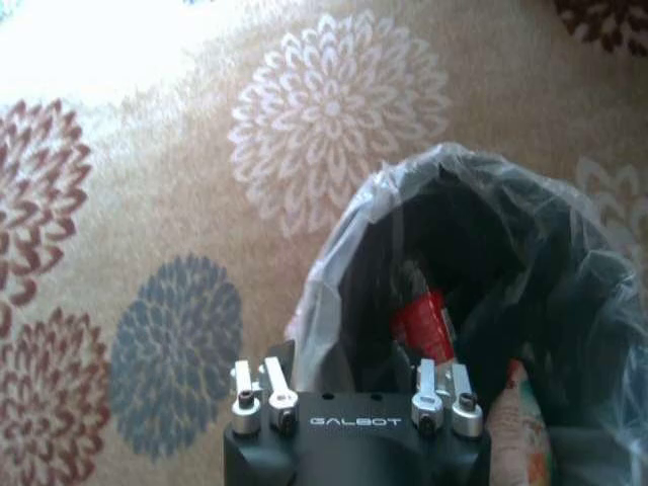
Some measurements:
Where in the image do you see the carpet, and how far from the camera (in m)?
(152,204), 0.704 m
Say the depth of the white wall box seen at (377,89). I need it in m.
There isn't a white wall box in this view.
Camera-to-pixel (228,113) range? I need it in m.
Approximately 0.752 m.
